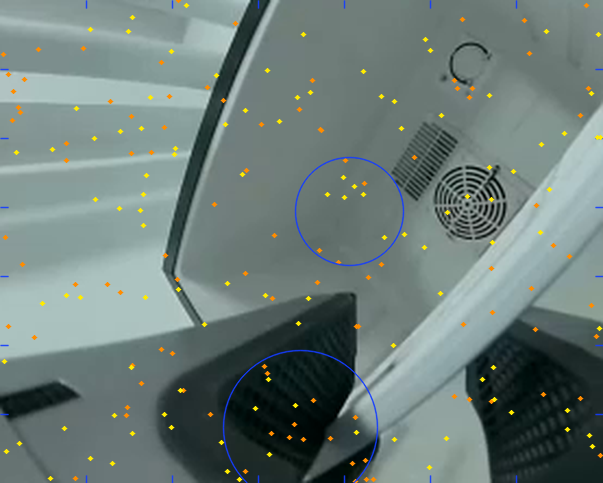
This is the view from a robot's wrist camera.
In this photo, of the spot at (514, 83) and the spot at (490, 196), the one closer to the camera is the spot at (514, 83).
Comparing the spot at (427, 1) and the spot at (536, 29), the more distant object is the spot at (427, 1).
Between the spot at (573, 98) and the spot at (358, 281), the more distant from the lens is the spot at (358, 281).
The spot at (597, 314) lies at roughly 25 centimetres from the camera.
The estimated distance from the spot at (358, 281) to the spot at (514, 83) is 30 centimetres.
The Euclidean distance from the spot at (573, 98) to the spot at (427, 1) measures 17 centimetres.
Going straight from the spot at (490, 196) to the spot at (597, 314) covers 17 centimetres.
